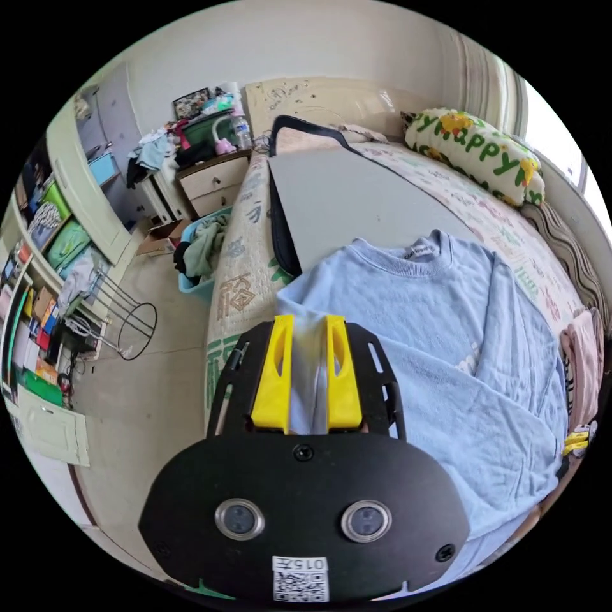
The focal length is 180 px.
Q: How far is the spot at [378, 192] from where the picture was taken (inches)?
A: ~16.0 inches.
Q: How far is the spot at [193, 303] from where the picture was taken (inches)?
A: ~34.0 inches.
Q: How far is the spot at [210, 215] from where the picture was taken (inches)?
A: ~31.0 inches.
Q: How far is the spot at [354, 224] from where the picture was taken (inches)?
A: ~12.5 inches.
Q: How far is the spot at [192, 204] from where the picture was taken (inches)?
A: ~40.7 inches.
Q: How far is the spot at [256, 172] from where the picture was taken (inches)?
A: ~23.8 inches.
